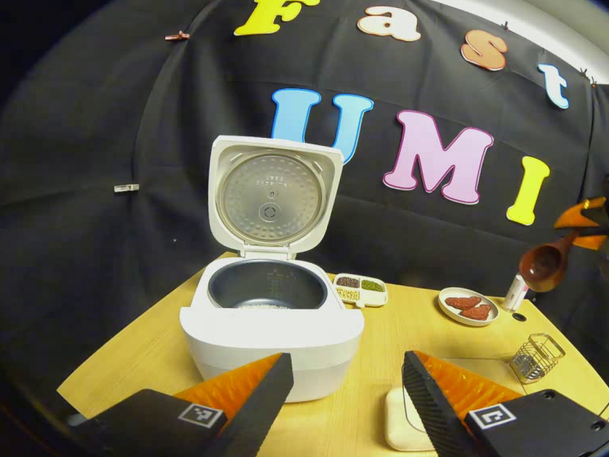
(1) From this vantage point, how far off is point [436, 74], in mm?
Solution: about 650 mm
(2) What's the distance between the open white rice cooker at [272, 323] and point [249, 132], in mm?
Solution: about 741 mm
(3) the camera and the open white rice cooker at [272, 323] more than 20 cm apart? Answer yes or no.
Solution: yes
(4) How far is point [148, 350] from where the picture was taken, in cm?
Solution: about 38.3 cm
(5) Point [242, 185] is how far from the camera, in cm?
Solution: about 46.5 cm
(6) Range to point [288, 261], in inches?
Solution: about 20.4 in
